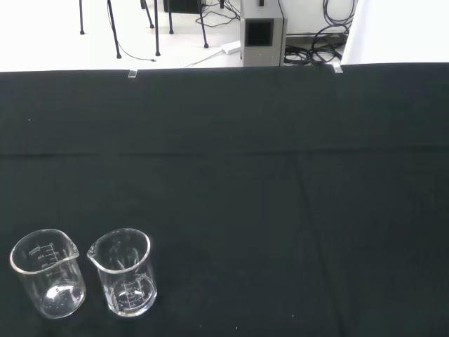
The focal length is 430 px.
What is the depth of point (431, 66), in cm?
106.5
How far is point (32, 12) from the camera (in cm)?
312.8
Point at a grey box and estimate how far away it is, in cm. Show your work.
Pixel: (261, 31)
Endpoints: (240, 33), (285, 33)
Size in the image = 285 - 240 = 45 px
Real size ~ 23.9 cm
Distance = focal length * real size / size in the image = 430 * 23.9 / 45 = 228.4 cm
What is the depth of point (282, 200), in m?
0.706
